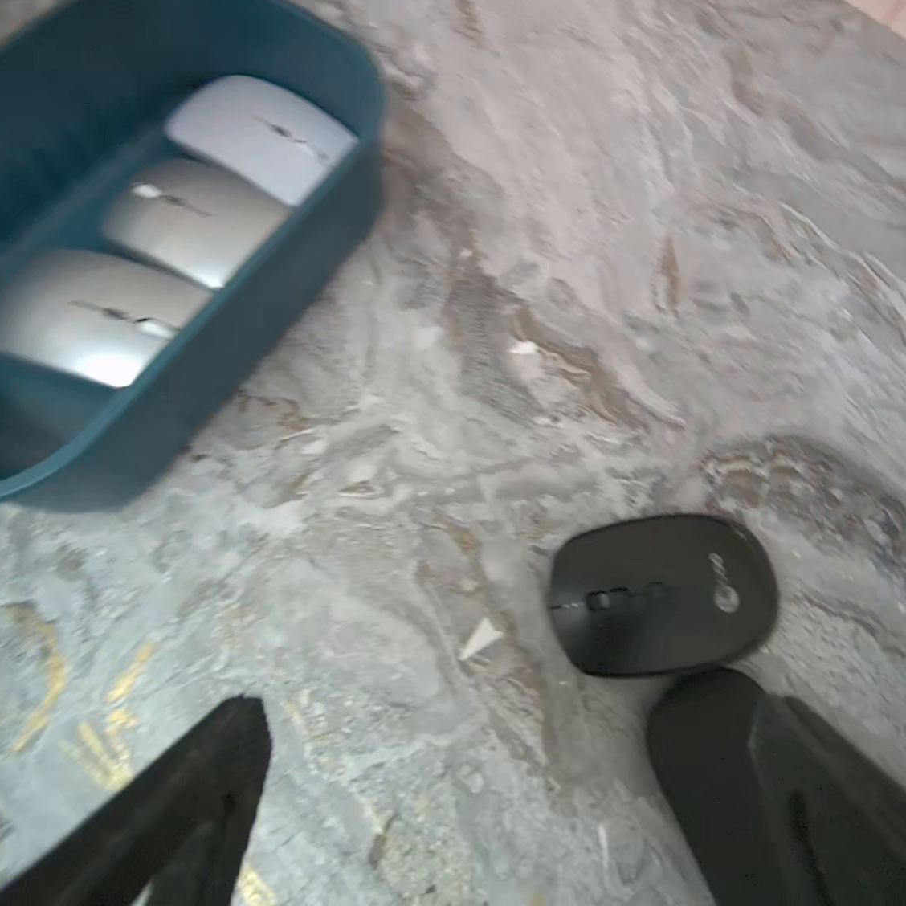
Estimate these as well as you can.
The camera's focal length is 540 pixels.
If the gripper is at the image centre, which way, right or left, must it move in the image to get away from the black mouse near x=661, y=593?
Left.
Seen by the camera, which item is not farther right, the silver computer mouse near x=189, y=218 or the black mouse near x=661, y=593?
The silver computer mouse.
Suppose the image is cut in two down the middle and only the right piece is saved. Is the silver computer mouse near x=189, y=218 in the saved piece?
No.
